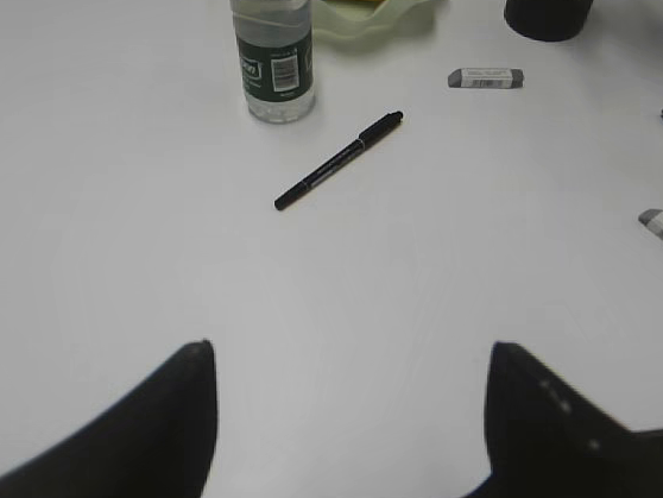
Where along the depth axis is the bare tabletop near (136, 238), counting from the camera? Roughly is fine.
Answer:
429 mm
Where along the depth axis is point (352, 43), counting from the camera? Roughly is fine.
Answer:
557 mm
Where along the depth axis is point (267, 19), counting from the camera? Roughly is fine.
Answer:
418 mm
Where along the depth axis is point (553, 71), counting from the camera? Roughly is fine.
Answer:
533 mm
Where along the depth axis is point (481, 288), counting from the camera? Roughly is fine.
Answer:
405 mm
